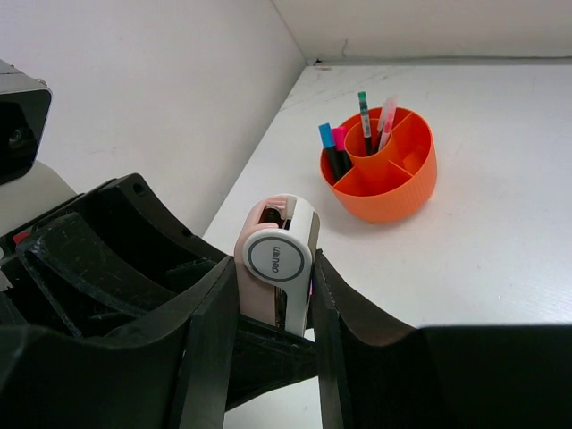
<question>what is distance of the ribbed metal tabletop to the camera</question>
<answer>Not in view</answer>
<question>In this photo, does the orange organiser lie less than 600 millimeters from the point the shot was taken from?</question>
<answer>Yes</answer>
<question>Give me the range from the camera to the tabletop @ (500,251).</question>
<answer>Approximately 424 millimeters</answer>
